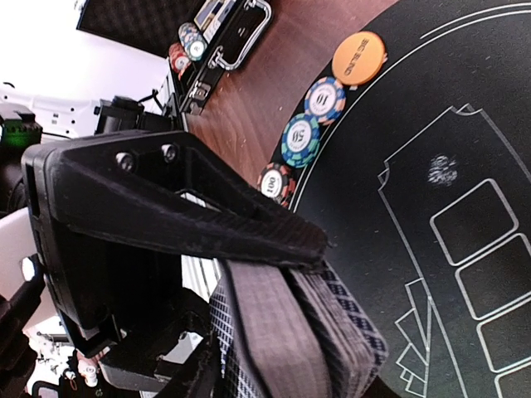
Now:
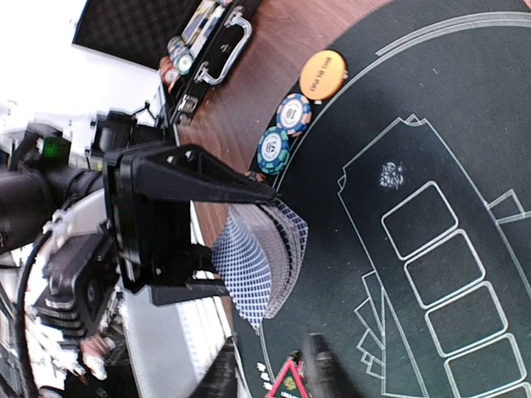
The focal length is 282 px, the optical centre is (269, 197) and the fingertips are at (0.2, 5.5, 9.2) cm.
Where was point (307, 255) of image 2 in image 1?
[339, 260]
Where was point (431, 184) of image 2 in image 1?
[488, 181]
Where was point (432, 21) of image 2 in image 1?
[483, 6]
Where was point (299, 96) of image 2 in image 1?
[332, 81]
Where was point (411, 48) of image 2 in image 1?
[460, 32]
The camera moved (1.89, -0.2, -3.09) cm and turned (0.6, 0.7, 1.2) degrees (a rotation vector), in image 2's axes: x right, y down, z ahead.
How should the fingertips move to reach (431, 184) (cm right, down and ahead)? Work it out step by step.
Same point in image 1: (488, 181)
Lens distortion: too large to triangulate
Estimated depth ≈ 15.7 cm
Right of the camera ≈ 10.1 cm
Down from the camera ≈ -0.8 cm
Offset = (right, down, depth) − fingertips = (10.1, -0.8, 15.7) − (0.2, 5.5, 9.2) = (9.9, -6.3, 6.5) cm
Between the fingers? no
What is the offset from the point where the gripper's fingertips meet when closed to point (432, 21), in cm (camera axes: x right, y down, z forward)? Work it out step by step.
Same point in image 1: (483, 6)
Lens distortion: too large to triangulate
Estimated depth ≈ 15.5 cm
Right of the camera ≈ 12.0 cm
Down from the camera ≈ -12.9 cm
Offset = (right, down, depth) − fingertips = (12.0, -12.9, 15.5) − (0.2, 5.5, 9.2) = (11.8, -18.4, 6.3) cm
Between the fingers? no
